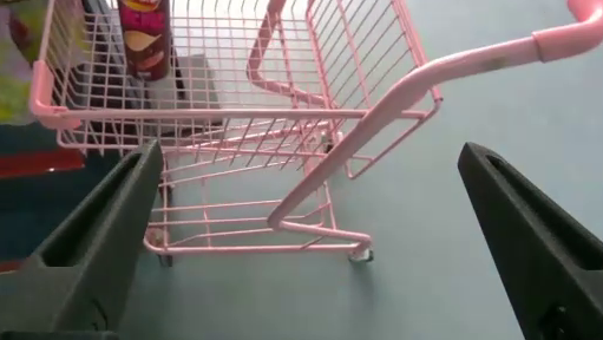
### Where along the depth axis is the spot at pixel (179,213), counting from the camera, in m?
~1.105 m

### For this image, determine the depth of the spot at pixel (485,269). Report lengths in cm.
~121.8 cm

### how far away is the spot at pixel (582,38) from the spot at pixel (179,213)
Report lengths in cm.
~98.8 cm

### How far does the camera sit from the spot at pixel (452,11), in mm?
~1742 mm

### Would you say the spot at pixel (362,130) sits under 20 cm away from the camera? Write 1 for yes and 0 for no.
0

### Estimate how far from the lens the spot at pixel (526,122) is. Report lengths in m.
~1.498 m

